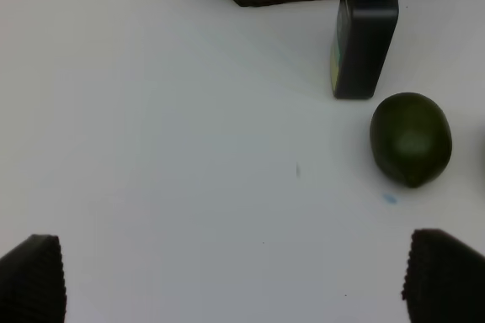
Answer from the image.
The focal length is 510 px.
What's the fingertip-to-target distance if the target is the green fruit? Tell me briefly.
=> The straight-line distance between the gripper tips and the green fruit is 0.279 meters.
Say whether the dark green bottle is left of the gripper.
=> no
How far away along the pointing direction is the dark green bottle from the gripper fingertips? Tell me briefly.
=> The approach depth from the fingertips to the dark green bottle is about 0.278 meters.
